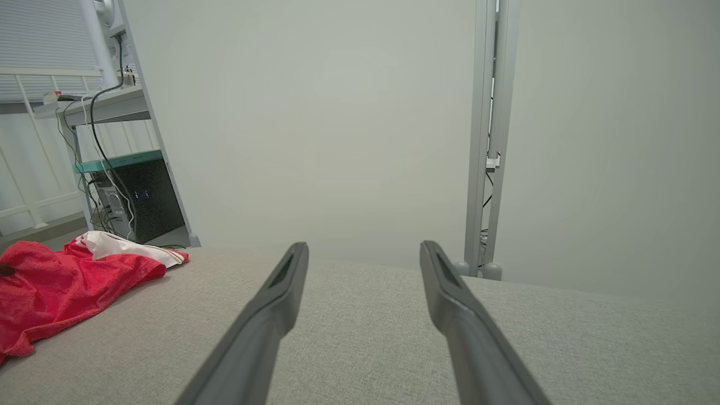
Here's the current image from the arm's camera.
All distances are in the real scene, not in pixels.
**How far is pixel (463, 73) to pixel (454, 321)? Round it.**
58 centimetres

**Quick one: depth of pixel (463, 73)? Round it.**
53 centimetres

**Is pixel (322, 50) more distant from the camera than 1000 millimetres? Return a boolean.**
false

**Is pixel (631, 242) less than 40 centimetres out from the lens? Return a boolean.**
false

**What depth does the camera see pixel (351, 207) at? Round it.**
73 centimetres

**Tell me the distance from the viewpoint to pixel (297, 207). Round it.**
79 centimetres

